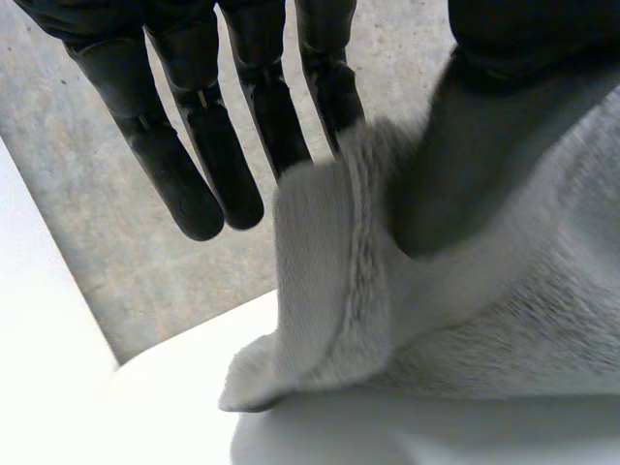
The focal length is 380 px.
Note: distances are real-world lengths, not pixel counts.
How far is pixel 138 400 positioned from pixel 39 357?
12.9cm

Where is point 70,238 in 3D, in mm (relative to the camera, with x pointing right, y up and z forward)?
(-406, -5, 637)

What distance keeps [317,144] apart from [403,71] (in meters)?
0.226

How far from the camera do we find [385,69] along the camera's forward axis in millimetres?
727

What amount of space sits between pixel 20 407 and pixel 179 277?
0.309 metres

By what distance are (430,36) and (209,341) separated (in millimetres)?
694

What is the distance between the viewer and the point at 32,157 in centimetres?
61.9

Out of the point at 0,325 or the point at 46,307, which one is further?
the point at 46,307

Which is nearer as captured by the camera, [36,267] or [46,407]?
[46,407]

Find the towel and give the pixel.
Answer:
(504, 321)

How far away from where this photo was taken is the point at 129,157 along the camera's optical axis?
64.7 centimetres

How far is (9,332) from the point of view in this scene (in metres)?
0.426

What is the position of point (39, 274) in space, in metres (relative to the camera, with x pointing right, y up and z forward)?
(-0.388, -0.056, 0.538)

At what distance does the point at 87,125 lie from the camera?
2.074ft

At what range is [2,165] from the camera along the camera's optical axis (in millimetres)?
579

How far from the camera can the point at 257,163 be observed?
2.260 feet

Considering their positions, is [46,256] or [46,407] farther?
[46,256]

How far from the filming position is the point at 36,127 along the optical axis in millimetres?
618
